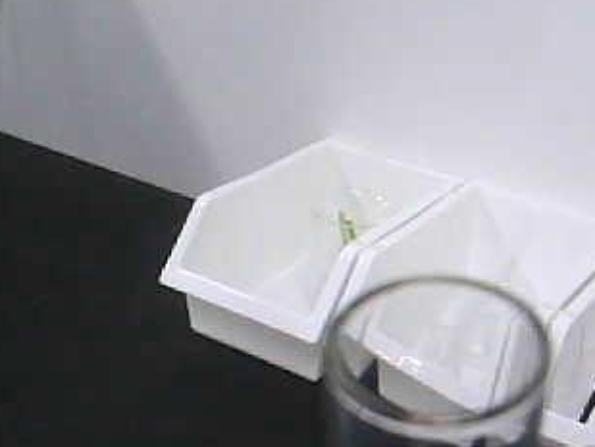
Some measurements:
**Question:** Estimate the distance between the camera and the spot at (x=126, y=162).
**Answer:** Somewhere near 112.6 centimeters.

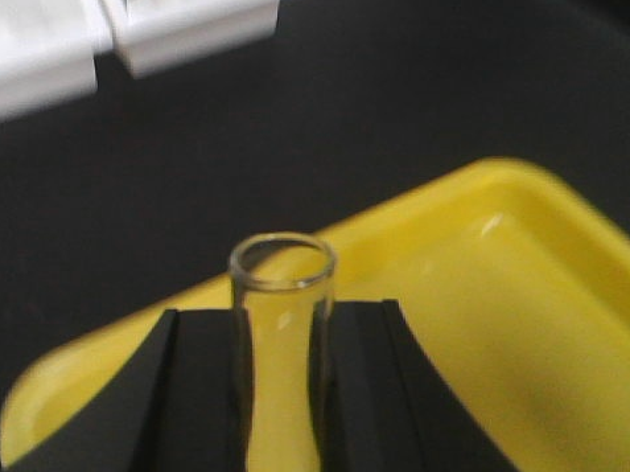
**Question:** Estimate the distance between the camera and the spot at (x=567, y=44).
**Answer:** Somewhere near 56.4 centimeters.

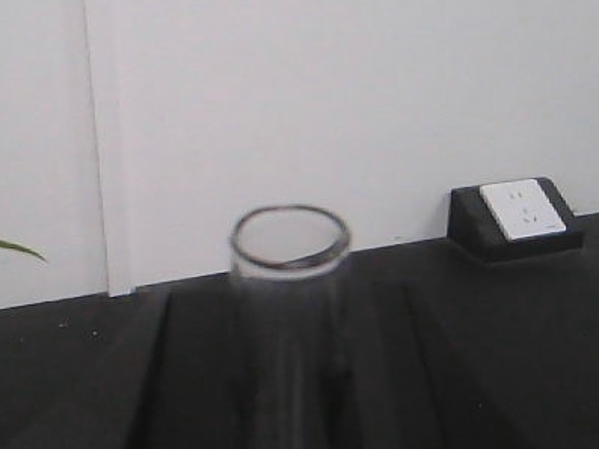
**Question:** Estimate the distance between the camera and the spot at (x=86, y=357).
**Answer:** Somewhere near 73.9 centimeters.

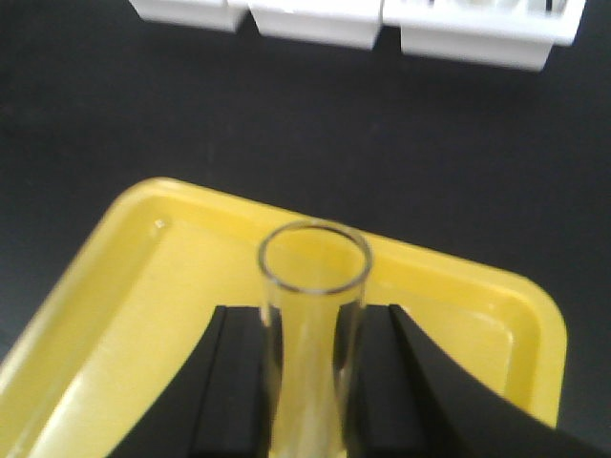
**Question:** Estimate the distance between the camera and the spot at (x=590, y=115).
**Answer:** Somewhere near 39.8 centimeters.

